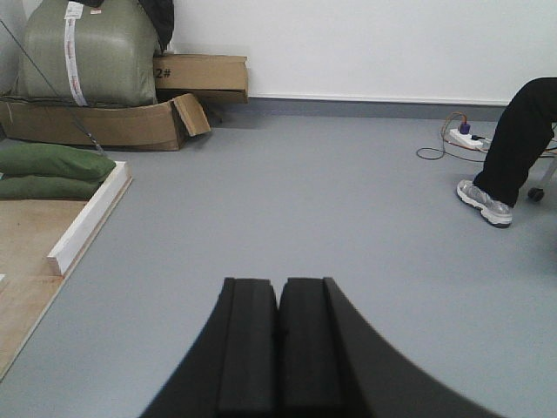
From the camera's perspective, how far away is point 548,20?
2.35 metres

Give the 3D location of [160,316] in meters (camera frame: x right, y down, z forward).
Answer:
(-0.354, 0.368, 1.300)

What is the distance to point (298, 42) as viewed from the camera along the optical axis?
8.175 ft

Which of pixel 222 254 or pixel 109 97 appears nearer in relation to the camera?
pixel 222 254

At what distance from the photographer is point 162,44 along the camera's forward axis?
236.1 cm

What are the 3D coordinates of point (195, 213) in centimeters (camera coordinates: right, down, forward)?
(-34.2, 8.1, 177.6)

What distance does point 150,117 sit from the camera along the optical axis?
2.13 meters

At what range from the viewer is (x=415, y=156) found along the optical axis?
2.28m

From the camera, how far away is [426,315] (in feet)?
4.36

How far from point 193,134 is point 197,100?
0.28 meters

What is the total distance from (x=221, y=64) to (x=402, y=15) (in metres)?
1.03

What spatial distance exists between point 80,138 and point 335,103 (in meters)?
1.47

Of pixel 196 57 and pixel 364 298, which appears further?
pixel 196 57

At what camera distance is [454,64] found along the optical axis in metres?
2.52

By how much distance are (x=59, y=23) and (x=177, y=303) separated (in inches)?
59.59

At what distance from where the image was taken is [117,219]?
1729 mm

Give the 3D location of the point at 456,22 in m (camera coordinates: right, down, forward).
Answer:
(0.976, -0.944, 2.380)

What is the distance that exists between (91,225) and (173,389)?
167.0cm

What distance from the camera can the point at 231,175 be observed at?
206.2 cm

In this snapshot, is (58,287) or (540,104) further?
(540,104)

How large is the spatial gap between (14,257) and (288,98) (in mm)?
1737

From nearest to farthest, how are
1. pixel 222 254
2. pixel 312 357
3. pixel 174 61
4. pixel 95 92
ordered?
1. pixel 312 357
2. pixel 222 254
3. pixel 95 92
4. pixel 174 61

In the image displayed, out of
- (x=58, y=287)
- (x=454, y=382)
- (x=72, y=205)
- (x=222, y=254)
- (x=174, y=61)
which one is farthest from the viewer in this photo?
(x=174, y=61)
